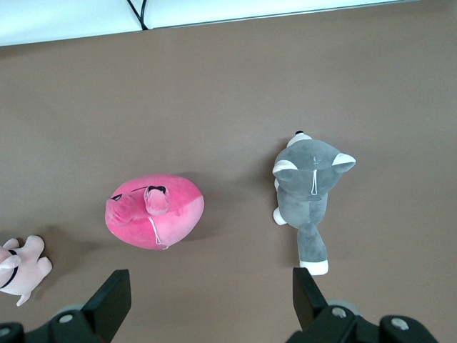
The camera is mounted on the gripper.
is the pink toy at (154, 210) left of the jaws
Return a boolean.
True
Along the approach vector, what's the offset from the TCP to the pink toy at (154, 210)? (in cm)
About 27 cm
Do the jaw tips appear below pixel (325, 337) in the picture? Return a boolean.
False
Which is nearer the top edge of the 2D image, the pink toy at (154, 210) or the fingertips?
The pink toy at (154, 210)
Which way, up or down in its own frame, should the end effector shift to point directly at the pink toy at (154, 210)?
Down
